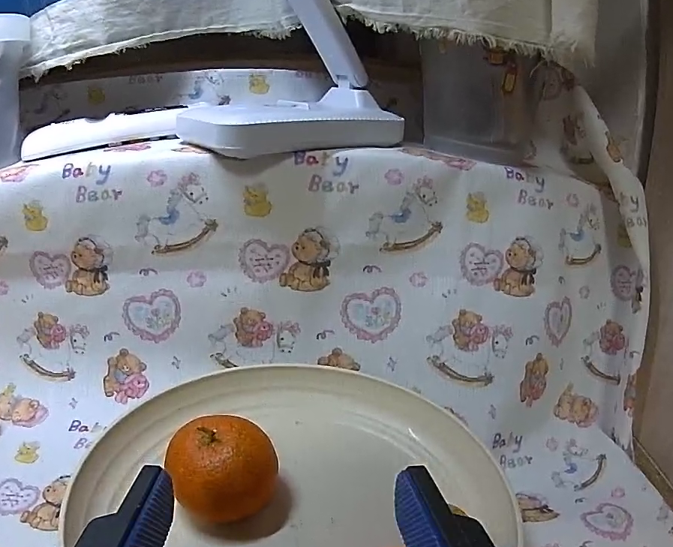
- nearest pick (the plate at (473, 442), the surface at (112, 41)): The plate at (473, 442)
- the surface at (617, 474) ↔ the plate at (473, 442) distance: 12.9 centimetres
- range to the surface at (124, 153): 24.3 centimetres
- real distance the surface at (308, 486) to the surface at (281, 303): 10.9 centimetres
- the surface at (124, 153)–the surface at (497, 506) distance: 26.9 centimetres
